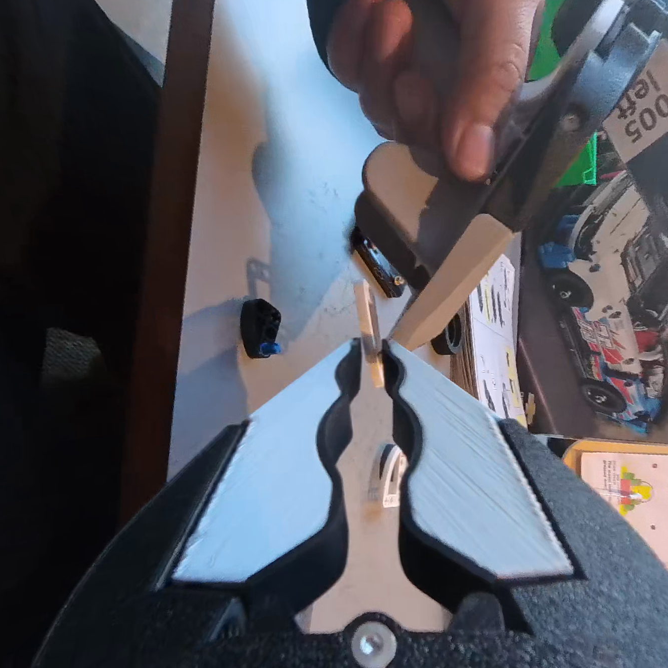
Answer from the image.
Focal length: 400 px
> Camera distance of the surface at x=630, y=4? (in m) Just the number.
0.147
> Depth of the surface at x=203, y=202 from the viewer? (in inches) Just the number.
6.8
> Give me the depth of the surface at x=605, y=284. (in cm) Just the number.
50.3
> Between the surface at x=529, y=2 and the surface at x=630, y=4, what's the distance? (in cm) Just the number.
4.0
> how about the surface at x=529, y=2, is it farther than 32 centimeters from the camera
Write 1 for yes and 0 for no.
0
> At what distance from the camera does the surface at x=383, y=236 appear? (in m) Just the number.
0.182
